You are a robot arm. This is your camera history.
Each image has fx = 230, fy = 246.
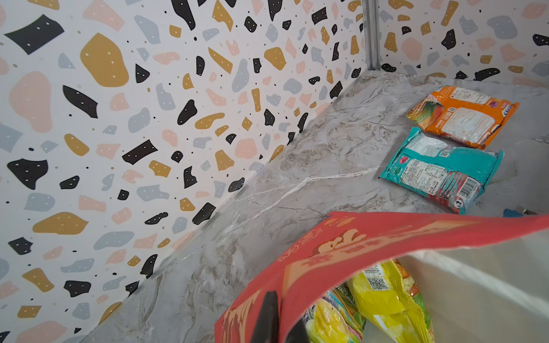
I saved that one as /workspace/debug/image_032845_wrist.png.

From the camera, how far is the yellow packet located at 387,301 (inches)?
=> 7.5
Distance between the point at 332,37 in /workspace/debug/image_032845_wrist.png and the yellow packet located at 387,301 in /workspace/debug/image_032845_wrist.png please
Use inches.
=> 23.2
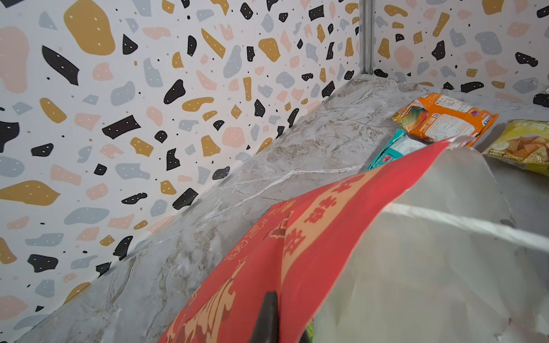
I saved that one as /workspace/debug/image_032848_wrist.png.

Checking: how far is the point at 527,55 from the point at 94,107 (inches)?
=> 31.7
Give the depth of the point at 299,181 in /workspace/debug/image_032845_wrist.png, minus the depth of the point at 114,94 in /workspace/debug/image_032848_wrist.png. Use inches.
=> 4.7
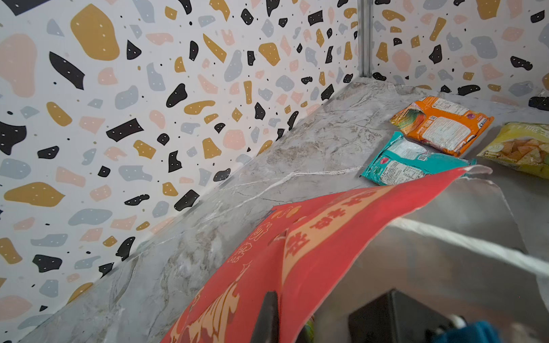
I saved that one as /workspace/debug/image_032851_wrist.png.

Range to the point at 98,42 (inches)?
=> 13.6
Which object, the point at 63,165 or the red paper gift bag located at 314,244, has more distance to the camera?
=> point at 63,165
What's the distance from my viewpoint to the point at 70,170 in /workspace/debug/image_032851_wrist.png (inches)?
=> 15.0
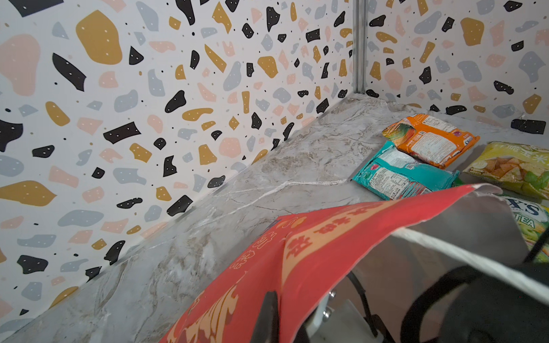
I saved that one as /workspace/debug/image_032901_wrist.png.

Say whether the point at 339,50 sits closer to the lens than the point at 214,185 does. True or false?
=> False
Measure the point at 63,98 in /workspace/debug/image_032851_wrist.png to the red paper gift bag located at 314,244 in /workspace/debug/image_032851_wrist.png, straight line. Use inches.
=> 16.8
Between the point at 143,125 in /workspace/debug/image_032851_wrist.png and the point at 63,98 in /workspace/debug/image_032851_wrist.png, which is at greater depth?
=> point at 143,125 in /workspace/debug/image_032851_wrist.png
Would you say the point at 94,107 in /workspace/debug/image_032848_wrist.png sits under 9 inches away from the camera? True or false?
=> False
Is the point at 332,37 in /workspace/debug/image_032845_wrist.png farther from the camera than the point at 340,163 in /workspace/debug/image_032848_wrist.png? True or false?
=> True
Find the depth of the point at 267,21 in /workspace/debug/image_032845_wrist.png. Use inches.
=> 18.4
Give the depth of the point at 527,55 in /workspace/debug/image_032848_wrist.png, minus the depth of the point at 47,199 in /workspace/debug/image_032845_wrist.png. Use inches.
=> 3.6
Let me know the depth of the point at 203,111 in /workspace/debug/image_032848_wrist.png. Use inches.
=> 18.7
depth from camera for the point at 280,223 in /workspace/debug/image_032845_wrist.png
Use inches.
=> 17.4
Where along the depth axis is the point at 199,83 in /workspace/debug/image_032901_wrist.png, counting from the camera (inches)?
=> 18.1
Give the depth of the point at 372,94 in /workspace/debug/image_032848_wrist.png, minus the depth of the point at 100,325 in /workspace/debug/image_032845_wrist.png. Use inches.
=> 6.3
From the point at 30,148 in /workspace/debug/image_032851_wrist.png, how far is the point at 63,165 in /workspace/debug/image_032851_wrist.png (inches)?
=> 1.6
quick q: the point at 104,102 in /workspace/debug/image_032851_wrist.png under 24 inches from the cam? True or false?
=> True
